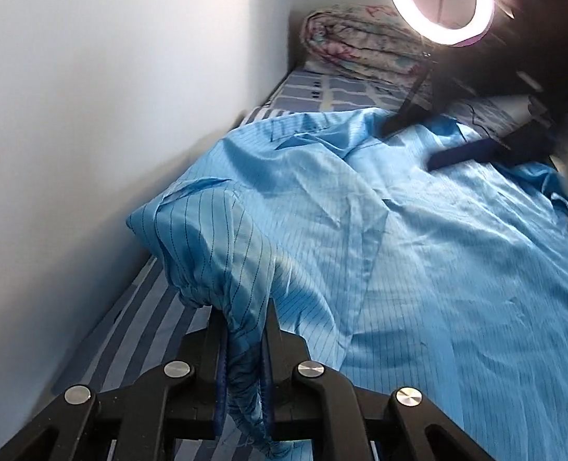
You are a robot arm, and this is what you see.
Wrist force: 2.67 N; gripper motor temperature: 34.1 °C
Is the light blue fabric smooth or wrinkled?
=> The light blue fabric is wrinkled and bunched up.
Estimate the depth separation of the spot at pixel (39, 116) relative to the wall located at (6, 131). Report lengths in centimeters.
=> 2.5 centimetres.
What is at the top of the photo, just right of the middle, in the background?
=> It is a folded, patterned piece of fabric, like a blanket or quilt.
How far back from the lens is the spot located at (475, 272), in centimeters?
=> 28.8 centimetres.
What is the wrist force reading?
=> The wrist force reading is 2.67 N.
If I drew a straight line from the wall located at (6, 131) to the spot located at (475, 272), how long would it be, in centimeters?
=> 40.8 centimetres.
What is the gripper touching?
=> The gripper's jaws are at a bunched piece of light blue fabric.
